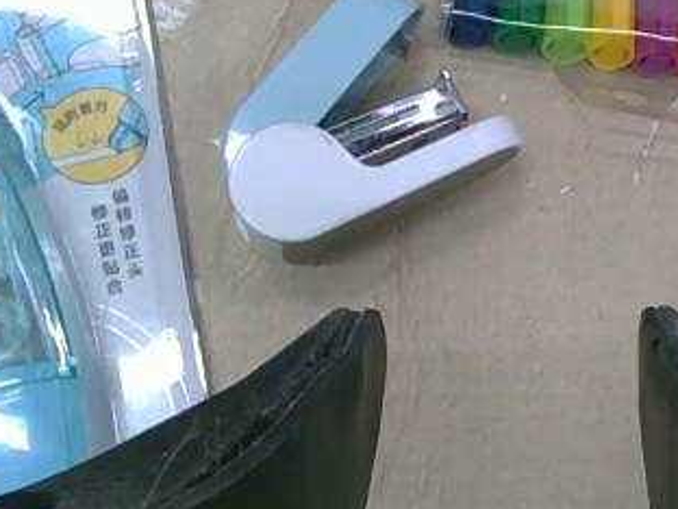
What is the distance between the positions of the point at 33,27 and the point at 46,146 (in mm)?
29

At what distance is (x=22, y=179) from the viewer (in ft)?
0.72

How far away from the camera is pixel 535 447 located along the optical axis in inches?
8.70

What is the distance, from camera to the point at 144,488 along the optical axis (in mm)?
84

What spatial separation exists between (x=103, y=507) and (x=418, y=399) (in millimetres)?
148

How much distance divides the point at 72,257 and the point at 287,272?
4.6cm

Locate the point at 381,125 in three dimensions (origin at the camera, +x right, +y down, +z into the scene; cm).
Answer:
(1.0, -2.9, 21.0)

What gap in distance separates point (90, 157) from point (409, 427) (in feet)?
0.31

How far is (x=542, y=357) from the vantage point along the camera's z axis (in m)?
0.22

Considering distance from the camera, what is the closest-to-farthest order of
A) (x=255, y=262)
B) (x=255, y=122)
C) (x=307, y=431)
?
(x=307, y=431), (x=255, y=122), (x=255, y=262)

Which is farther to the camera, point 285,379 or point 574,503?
point 574,503

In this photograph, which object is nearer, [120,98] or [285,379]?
[285,379]

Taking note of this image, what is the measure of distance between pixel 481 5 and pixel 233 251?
8.3cm

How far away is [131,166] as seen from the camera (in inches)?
8.89

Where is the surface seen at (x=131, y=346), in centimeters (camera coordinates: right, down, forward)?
(-4.3, 1.9, 21.9)

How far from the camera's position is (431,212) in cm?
22.9

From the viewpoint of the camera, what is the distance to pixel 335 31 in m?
0.21

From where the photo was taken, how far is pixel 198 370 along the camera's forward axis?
0.717 ft

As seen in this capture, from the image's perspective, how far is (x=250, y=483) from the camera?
0.09 metres

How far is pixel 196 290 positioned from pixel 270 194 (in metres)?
0.04

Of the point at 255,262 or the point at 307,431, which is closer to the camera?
the point at 307,431

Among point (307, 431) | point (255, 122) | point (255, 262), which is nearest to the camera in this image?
point (307, 431)

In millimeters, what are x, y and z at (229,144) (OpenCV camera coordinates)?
(-22, -23, 205)
